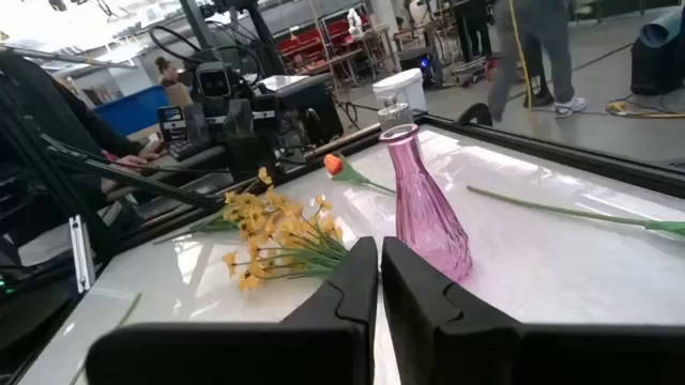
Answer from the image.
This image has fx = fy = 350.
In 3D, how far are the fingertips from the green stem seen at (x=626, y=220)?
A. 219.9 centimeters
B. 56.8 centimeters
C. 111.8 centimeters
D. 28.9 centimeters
D
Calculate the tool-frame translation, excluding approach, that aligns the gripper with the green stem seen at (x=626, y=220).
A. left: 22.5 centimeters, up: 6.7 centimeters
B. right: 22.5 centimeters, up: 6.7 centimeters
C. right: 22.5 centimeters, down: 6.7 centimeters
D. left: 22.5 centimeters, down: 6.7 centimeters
C
